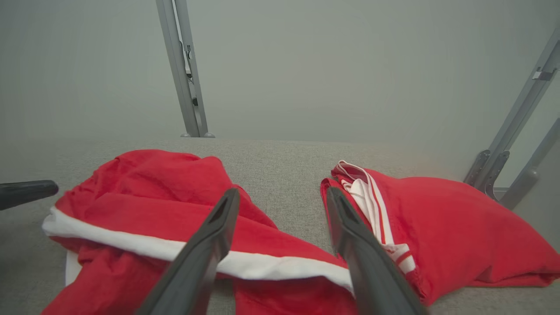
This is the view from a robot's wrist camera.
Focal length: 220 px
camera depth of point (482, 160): 71.8 cm
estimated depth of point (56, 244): 18.7 cm
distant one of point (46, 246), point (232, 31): point (232, 31)
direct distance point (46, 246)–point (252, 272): 20.4 cm
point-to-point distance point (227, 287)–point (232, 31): 60.8 cm
